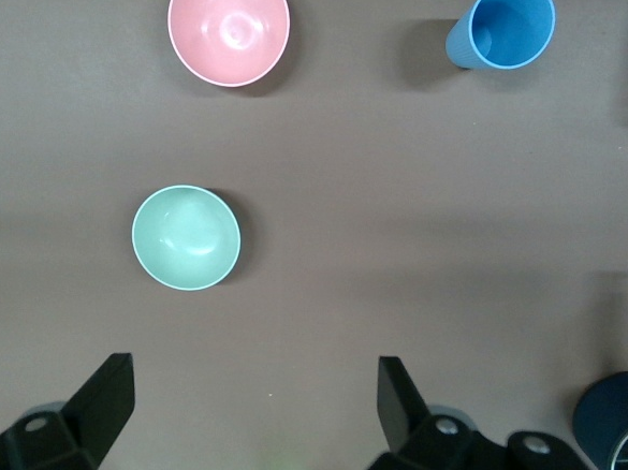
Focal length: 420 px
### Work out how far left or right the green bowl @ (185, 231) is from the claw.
It's 12 cm to the left.

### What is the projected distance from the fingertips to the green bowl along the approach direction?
The green bowl is 40 cm ahead.

